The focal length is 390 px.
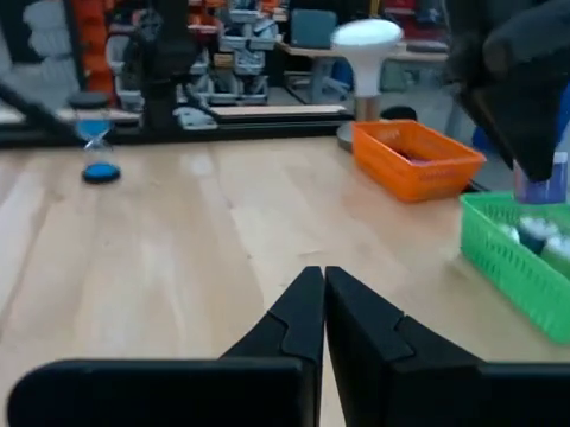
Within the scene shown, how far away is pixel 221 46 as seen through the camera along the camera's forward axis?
206.4 cm

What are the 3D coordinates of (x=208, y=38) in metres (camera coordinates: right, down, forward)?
(-0.405, -0.925, 2.025)

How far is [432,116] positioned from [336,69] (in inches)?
39.96

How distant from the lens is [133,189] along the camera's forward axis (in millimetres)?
460

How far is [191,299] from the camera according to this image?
0.309 meters

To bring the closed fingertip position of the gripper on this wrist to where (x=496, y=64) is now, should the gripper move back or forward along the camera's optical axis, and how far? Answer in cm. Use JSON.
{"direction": "forward", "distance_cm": 8.3}

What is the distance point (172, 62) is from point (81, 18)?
213.9 centimetres

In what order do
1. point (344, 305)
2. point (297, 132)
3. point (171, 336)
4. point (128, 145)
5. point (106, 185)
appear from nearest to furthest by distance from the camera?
1. point (344, 305)
2. point (171, 336)
3. point (106, 185)
4. point (128, 145)
5. point (297, 132)

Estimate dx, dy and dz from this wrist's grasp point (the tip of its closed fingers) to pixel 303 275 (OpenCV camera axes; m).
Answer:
(-0.006, -0.003, -0.012)

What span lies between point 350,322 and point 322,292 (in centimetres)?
1.2

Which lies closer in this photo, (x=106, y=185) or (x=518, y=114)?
(x=518, y=114)

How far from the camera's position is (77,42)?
2.224 metres

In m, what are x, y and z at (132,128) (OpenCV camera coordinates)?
(-0.231, -0.128, 0.580)

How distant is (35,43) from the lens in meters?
2.184

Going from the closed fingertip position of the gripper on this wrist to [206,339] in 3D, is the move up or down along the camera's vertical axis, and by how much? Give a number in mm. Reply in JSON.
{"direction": "down", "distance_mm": 72}

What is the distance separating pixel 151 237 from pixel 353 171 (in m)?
0.298

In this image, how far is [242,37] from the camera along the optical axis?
2030 mm

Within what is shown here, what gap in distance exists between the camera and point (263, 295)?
319 mm

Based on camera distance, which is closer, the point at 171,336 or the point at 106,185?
the point at 171,336

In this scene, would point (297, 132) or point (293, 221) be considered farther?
point (297, 132)

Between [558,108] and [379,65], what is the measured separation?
0.365m

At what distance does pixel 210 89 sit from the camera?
2122 millimetres

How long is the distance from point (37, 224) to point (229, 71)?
1.942 meters

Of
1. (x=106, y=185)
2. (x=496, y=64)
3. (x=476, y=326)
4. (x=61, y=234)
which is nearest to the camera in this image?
(x=496, y=64)

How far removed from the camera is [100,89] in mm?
2382

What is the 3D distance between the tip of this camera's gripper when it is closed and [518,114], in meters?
0.200

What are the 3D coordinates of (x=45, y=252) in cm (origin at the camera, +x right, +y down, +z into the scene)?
(-21.9, 3.5, 34.7)
